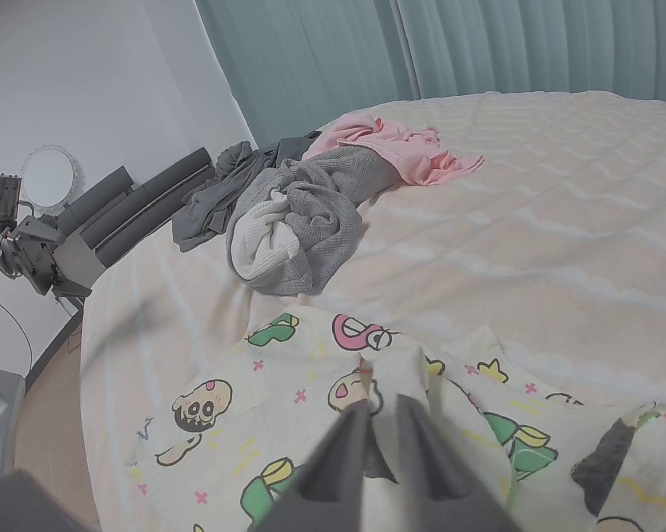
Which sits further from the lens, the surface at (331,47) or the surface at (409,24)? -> Of the surface at (409,24) and the surface at (331,47), the camera is farther from the surface at (331,47).
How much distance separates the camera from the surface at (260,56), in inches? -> Relative to the camera, the surface at (260,56) sits at a depth of 64.0 inches.
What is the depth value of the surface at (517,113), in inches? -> In this image, the depth of the surface at (517,113) is roughly 19.9 inches.
